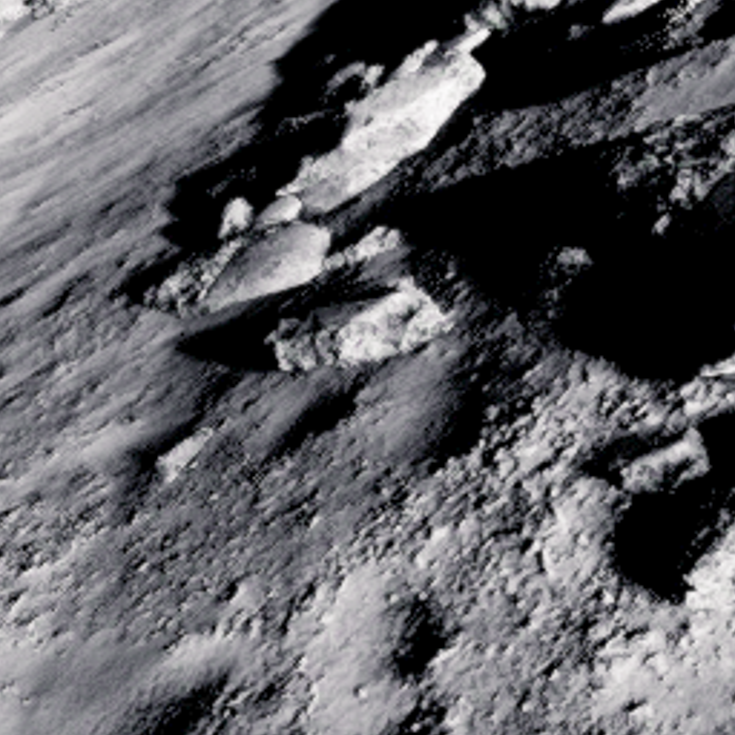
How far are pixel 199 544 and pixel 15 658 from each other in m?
1.29

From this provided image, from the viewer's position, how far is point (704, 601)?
13.2ft

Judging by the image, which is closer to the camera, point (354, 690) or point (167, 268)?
point (354, 690)

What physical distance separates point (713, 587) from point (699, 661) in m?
0.32

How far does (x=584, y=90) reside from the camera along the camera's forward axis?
8347mm

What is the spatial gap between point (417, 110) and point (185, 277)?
243 cm

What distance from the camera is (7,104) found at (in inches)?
770

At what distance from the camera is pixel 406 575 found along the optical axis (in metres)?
4.53

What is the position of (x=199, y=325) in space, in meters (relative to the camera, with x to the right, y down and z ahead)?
(-1.47, -0.34, 8.02)

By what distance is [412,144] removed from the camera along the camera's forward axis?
8681mm

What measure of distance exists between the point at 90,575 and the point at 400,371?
232 cm

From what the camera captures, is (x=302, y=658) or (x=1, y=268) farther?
(x=1, y=268)

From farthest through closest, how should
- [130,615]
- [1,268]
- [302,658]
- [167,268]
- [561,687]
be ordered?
[1,268] > [167,268] > [130,615] > [302,658] > [561,687]

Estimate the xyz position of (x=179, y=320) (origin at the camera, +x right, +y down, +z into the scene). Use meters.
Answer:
(-1.71, -0.41, 8.33)

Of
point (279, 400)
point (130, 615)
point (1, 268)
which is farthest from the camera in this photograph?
point (1, 268)

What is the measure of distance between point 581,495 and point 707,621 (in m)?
0.86

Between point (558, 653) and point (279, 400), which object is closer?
point (558, 653)

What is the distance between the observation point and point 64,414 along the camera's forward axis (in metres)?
7.35

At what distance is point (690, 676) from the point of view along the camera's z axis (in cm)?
382

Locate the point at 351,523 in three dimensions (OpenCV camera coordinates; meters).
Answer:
(-0.10, 0.84, 4.91)

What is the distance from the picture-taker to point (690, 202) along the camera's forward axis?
581cm

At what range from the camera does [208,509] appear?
5.56 meters

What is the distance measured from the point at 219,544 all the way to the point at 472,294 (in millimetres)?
2425
